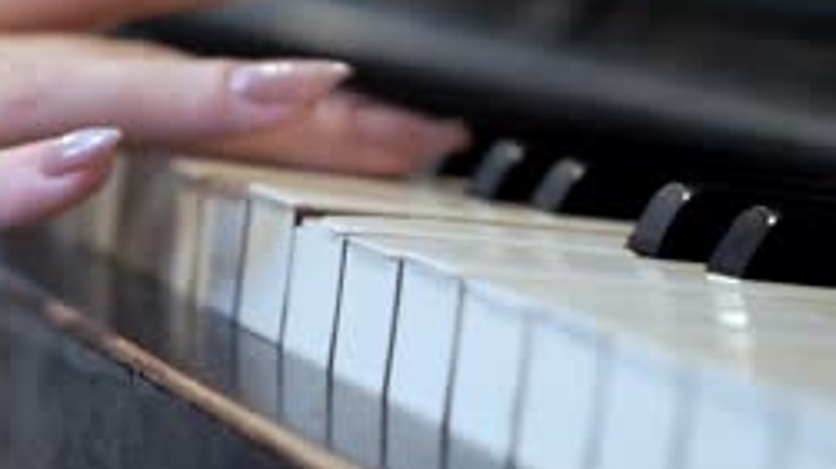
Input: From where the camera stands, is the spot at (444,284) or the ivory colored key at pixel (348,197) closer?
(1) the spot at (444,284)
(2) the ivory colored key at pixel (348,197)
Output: (1)
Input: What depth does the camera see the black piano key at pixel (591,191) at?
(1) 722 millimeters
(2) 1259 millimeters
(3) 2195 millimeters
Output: (1)
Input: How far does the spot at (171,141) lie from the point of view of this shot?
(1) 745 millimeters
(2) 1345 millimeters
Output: (1)
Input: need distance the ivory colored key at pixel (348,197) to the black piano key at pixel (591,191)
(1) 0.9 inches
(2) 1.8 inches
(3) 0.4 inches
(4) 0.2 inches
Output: (2)
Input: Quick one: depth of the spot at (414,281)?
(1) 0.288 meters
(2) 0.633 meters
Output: (2)
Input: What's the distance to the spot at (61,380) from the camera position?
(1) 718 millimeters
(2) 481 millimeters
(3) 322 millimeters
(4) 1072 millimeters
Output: (1)
